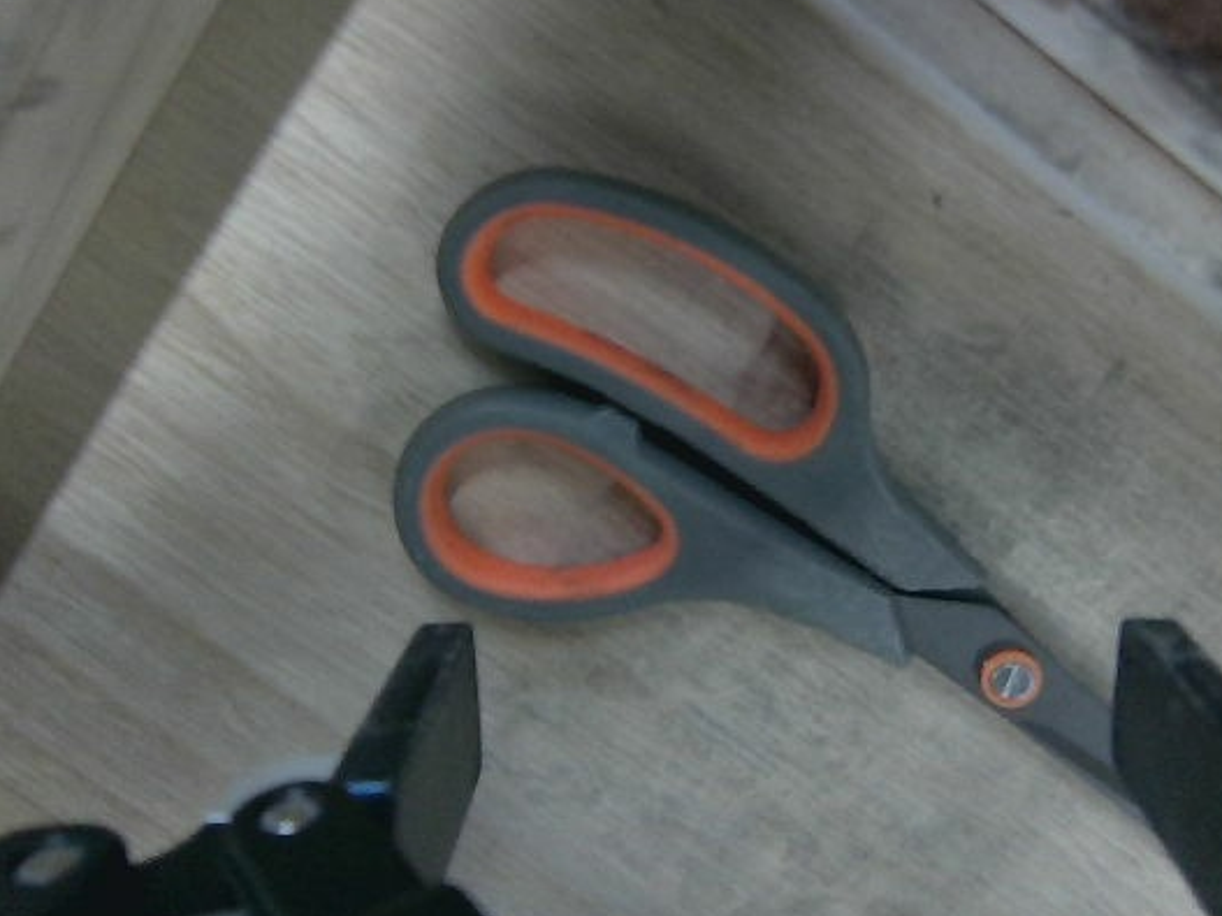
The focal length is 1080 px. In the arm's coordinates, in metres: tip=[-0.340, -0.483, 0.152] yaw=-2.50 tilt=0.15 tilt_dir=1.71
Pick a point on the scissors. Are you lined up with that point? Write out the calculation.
Scissors: at (747, 513)
Spot straight below the gripper: (799, 555)
Error right in the picture ≈ -0.009 m
Error up in the picture ≈ 0.007 m
Picture right, in the arm's axes = (cos(yaw), sin(yaw)) = (cos(-2.50), sin(-2.50)) = (-0.801, -0.598)
Picture up, in the arm's axes = (-sin(yaw), cos(yaw)) = (0.598, -0.801)
Move = error right × picture right + error up × picture up = -0.009 × (-0.801, -0.598) + 0.007 × (0.598, -0.801) = (0.011, 0.000) m
New position = tip + move = (-0.340, -0.483) + (0.011, 0.000) = (-0.329, -0.483) m
Length of the move = √(0.011² + 0.000²) = 0.011 m
Lined up (within 0.02 m)? 0.011 < 0.02, so yes
